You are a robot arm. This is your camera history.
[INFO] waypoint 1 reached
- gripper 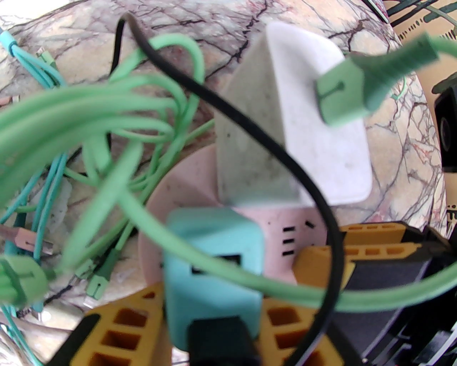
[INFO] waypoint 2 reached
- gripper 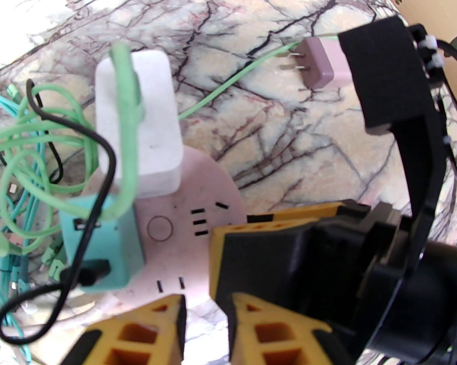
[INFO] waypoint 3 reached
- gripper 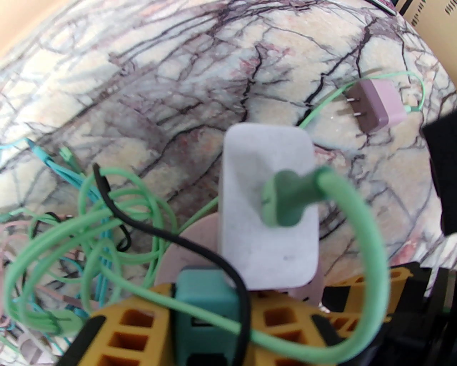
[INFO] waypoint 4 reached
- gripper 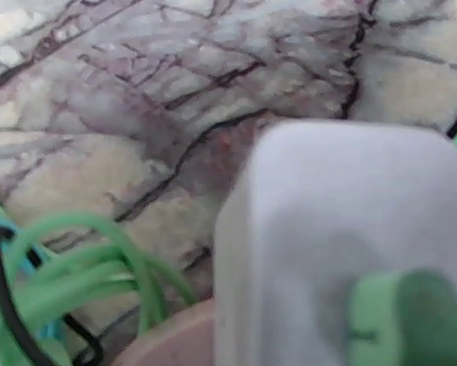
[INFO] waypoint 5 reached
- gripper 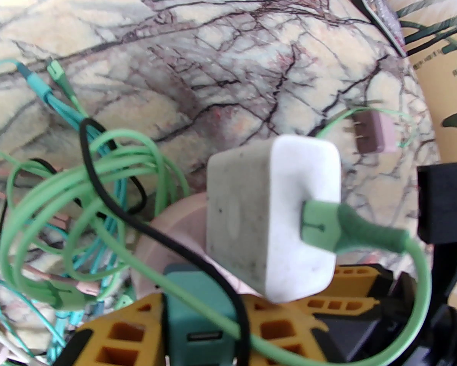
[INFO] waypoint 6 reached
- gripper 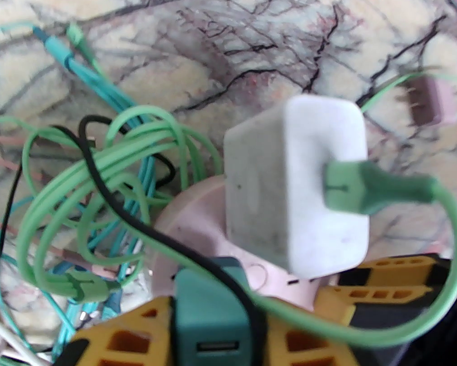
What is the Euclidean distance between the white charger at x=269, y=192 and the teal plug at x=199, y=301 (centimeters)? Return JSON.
{"result_cm": 4.7}
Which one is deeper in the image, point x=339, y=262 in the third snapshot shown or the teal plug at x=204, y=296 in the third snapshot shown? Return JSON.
{"result": "point x=339, y=262 in the third snapshot shown"}
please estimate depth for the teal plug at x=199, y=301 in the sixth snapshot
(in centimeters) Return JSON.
{"result_cm": 8.0}
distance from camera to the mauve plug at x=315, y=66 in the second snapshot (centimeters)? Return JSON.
{"result_cm": 19.3}
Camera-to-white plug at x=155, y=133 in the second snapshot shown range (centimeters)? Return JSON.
{"result_cm": 10.1}
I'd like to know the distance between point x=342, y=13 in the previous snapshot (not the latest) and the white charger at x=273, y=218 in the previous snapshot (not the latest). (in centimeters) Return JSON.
{"result_cm": 32.2}
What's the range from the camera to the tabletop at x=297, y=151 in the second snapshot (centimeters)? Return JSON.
{"result_cm": 20.3}
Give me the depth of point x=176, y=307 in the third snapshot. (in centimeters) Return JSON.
{"result_cm": 6.8}
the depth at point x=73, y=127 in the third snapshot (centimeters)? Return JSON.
{"result_cm": 18.0}
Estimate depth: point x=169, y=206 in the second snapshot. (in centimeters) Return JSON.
{"result_cm": 14.7}
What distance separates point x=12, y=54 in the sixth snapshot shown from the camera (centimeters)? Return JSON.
{"result_cm": 14.7}
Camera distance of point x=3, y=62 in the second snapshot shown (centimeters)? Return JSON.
{"result_cm": 15.7}
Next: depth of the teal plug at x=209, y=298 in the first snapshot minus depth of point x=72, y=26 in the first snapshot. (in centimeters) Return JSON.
{"result_cm": -6.2}
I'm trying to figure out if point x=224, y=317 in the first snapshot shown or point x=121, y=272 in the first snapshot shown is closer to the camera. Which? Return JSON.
{"result": "point x=224, y=317 in the first snapshot shown"}
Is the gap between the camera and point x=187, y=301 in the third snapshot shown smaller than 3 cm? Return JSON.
{"result": false}
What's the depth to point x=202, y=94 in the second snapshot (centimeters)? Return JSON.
{"result_cm": 19.2}
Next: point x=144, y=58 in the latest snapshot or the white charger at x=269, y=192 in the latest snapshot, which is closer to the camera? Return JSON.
{"result": "white charger at x=269, y=192 in the latest snapshot"}
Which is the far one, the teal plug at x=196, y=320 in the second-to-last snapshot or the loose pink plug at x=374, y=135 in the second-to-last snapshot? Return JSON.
{"result": "loose pink plug"}
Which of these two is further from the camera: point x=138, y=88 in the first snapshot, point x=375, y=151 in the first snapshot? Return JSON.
{"result": "point x=375, y=151 in the first snapshot"}
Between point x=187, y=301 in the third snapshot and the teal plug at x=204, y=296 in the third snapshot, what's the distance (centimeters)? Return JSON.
{"result_cm": 0.6}
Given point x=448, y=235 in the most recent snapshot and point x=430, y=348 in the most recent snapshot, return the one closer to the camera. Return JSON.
{"result": "point x=430, y=348 in the most recent snapshot"}
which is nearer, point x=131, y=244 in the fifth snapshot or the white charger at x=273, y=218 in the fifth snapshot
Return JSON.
{"result": "white charger at x=273, y=218 in the fifth snapshot"}
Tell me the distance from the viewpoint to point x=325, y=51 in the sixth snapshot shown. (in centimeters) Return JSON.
{"result_cm": 19.8}
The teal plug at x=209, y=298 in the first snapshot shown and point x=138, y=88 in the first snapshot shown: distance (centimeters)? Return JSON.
{"result_cm": 11.6}
